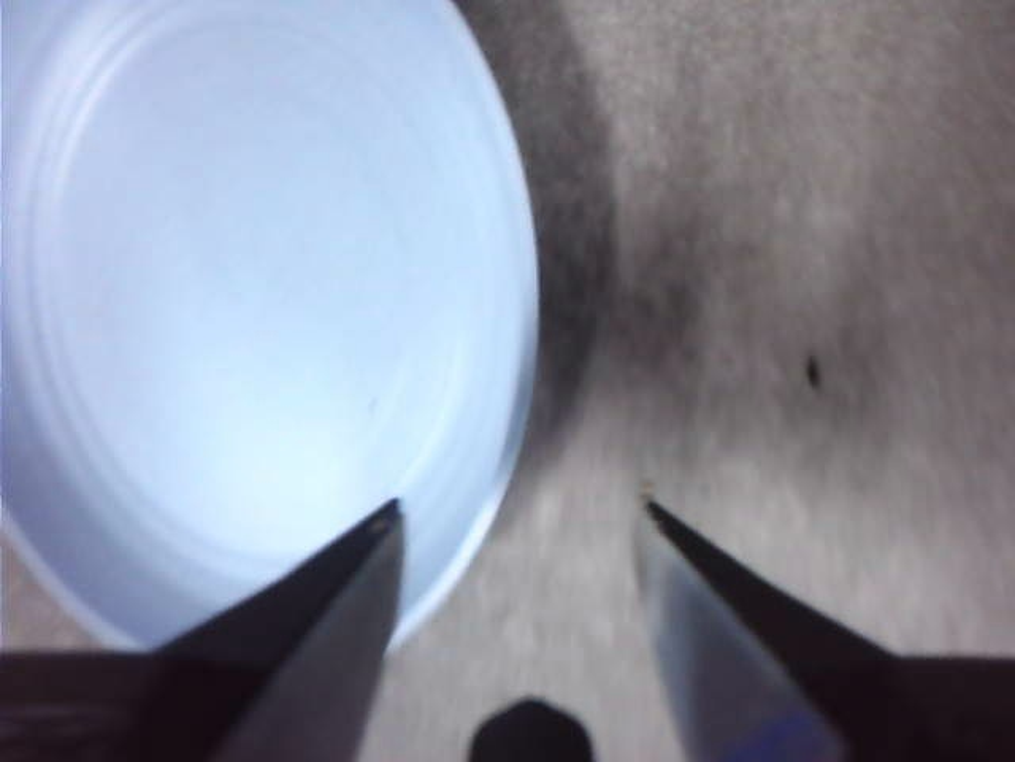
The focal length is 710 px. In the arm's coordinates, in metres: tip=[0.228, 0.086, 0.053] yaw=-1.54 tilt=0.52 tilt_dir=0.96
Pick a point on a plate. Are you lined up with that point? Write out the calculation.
Plate: pixel (240, 316)
Going straight down, the gripper lands at: (605, 497)
Offset right in the picture ≈ -0.094 m
Offset up in the picture ≈ 0.041 m
Picture right, in the arm's axes = (cos(yaw), sin(yaw)) = (cos(-1.54), sin(-1.54)) = (0.031, -1.000)
Picture up, in the arm's axes = (-sin(yaw), cos(yaw)) = (1.000, 0.031)
Move = offset right × picture right + offset up × picture up = -0.094 × (0.031, -1.000) + 0.041 × (1.000, 0.031) = (0.038, 0.095) m
Goal = tip + move = (0.228, 0.086) + (0.038, 0.095) = (0.266, 0.181) m
Length of the move = √(0.038² + 0.095²) = 0.102 m
Lined up (within 0.02 m)? 0.102 ≥ 0.02, so no
